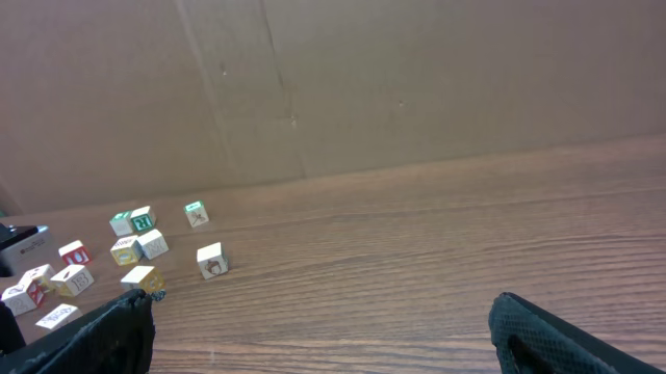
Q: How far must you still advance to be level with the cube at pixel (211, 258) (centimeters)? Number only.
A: 26.9
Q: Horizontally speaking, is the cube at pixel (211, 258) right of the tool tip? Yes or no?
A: no
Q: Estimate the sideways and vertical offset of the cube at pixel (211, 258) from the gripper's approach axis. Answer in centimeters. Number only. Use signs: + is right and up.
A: [-14.8, -18.3]
